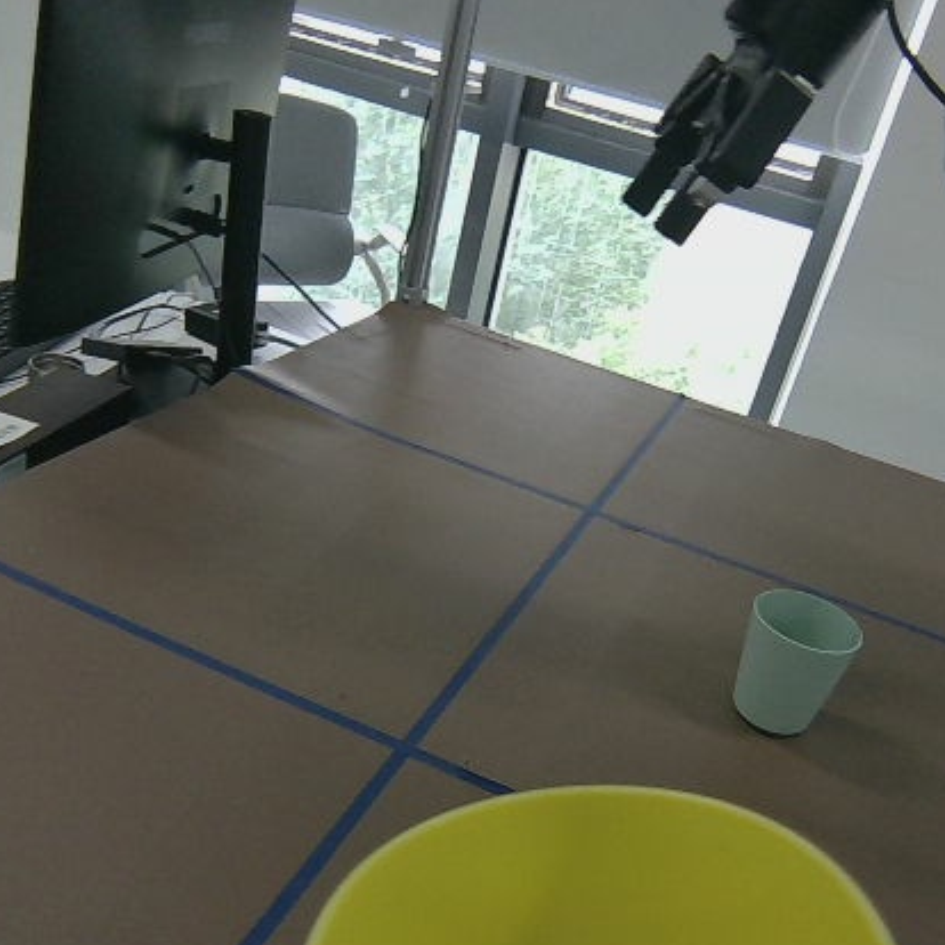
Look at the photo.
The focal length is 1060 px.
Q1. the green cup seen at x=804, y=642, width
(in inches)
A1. About 2.6 in

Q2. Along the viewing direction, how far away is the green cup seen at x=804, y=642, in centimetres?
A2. About 77.8 cm

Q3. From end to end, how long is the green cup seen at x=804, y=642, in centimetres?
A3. About 10.5 cm

